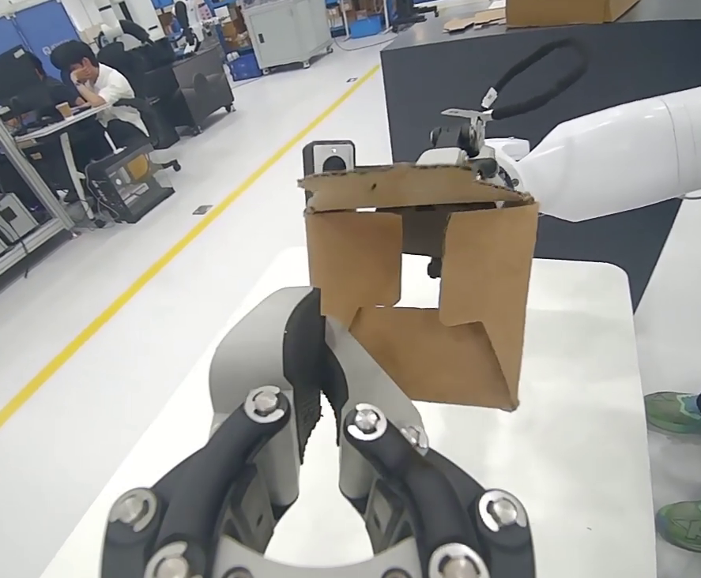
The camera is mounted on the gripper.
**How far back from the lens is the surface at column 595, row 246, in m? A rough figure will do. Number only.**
1.08

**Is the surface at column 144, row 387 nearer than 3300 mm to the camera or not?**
yep

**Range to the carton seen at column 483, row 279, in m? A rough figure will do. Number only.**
0.13

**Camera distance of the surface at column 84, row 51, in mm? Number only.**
2464

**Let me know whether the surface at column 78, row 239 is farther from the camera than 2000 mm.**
yep

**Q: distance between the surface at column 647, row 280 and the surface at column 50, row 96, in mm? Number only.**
3250

